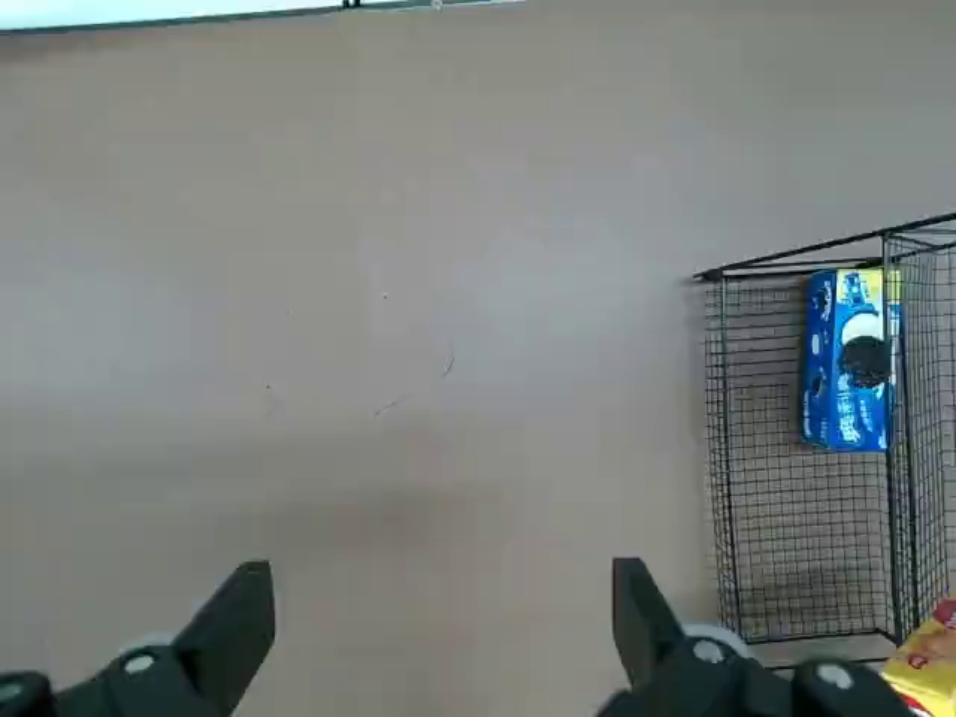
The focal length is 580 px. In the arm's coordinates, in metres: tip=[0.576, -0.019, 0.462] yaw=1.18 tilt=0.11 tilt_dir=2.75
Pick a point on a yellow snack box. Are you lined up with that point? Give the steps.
Yellow snack box: pixel (920, 671)
Spot straight below the gripper: (473, 412)
Offset right in the picture ≈ 0.286 m
Offset up in the picture ≈ -0.143 m
Picture right, in the arm's axes = (cos(yaw), sin(yaw)) = (cos(1.18), sin(1.18)) = (0.381, 0.925)
Picture up, in the arm's axes = (-sin(yaw), cos(yaw)) = (-0.925, 0.381)
Move = offset right * picture right + offset up * picture up = 0.286 * (0.381, 0.925) + (-0.143) * (-0.925, 0.381) = (0.241, 0.210) m
Goal = tip + move = (0.576, -0.019) + (0.241, 0.210) = (0.817, 0.191) m
Distance to move = sqrt(0.241^2 + 0.210^2) = 0.320 m
Lined up (within 0.02 m)? 0.320 >= 0.02, so no
